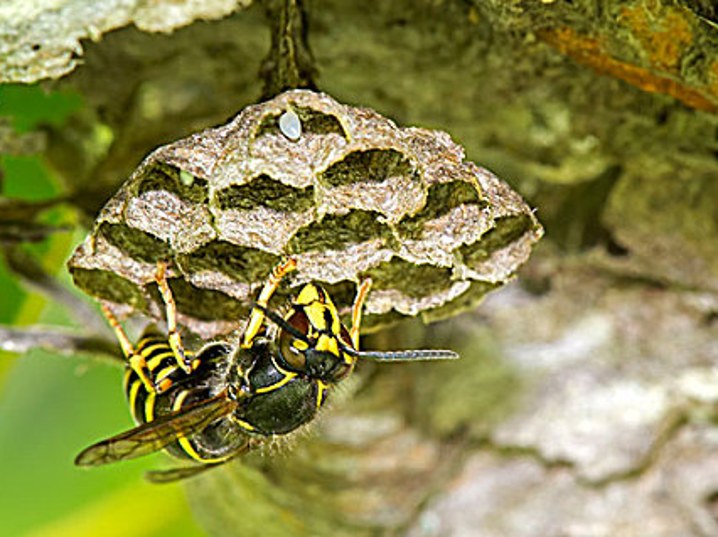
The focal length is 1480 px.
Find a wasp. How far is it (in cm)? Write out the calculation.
Location: (235, 381)
Edge pixels: (76, 458), (447, 350)
Size in pixels = √((447 − 76)² + (458 − 350)²) = 386 px
Real size ≈ 2.1 cm
Distance from the camera = focal length × real size ÷ size in pixels = 1480 × 2.1 ÷ 386 = 8.1 cm
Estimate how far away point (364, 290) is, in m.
0.076
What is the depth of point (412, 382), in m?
0.095
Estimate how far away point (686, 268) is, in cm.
9.2
